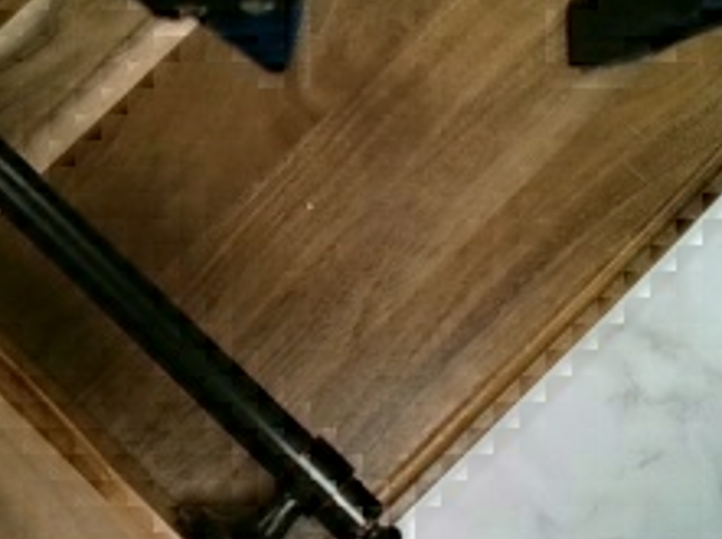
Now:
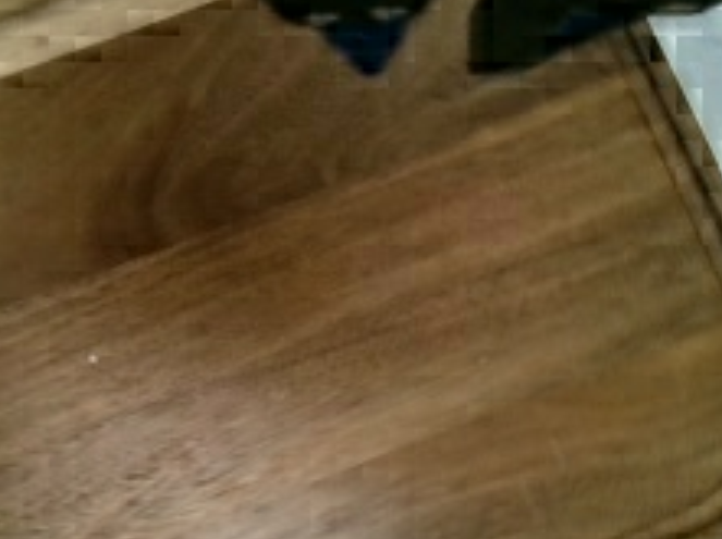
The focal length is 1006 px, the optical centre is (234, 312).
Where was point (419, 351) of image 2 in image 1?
[518, 108]
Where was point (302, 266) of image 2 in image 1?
[417, 88]
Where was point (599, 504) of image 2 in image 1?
[678, 153]
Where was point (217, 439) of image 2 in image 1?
[412, 221]
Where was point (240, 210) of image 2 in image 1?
[360, 71]
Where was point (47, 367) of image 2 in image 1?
[284, 223]
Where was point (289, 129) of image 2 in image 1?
[367, 5]
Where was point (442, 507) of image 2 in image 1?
[578, 199]
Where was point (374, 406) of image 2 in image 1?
[505, 156]
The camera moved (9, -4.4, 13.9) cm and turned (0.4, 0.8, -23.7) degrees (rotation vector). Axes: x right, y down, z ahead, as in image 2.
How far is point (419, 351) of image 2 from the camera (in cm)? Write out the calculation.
Same point in image 1: (518, 108)
Lens distortion: small
With the camera's turn undone = (518, 108) rotated by (-0.4, -0.8, 23.7) degrees = (559, 244)
Shift in x = 559 - 419 = 140 px
Pixels from centre = 559 - 234 = 325 px
Depth = (focal length * move right - pixels from centre * move ahead) / shift = (1006 * 9 - 325 * 13.9) / 140 = (9054 - 4517.5) / 140 = 4536.5 / 140 = 32.4 cm
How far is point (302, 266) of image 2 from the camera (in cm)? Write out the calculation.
Same point in image 1: (417, 88)
Lens distortion: small
With the camera's turn undone = (417, 88) rotated by (-0.4, -0.8, 23.7) degrees = (475, 185)
Shift in x = 475 - 302 = 173 px
Pixels from centre = 475 - 234 = 241 px
Depth = (focal length * move right - pixels from centre * move ahead) / shift = (1006 * 9 - 241 * 13.9) / 173 = (9054 - 3349.9) / 173 = 5704.1 / 173 = 33.0 cm
